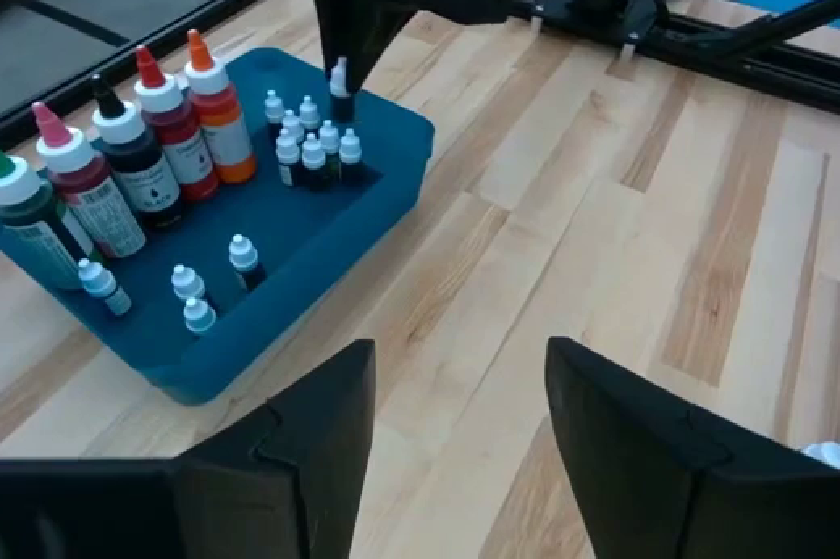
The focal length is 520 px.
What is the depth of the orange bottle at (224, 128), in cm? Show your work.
Physical size ≈ 11.9 cm
Edges: (189, 32), (244, 182)
Apparent size = √((244 − 189)² + (182 − 32)²) = 160 px
Distance from the camera = focal length × physical size ÷ apparent size = 520 × 11.9 ÷ 160 = 38.7 cm
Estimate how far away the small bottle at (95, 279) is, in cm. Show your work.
Physical size ≈ 4.4 cm
Edges: (78, 262), (126, 310)
Apparent size = √((126 − 78)² + (310 − 262)²) = 68 px
Distance from the camera = focal length × physical size ÷ apparent size = 520 × 4.4 ÷ 68 = 33.6 cm
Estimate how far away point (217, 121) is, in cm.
38.2
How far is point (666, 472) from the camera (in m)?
0.063
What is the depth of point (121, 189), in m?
0.359
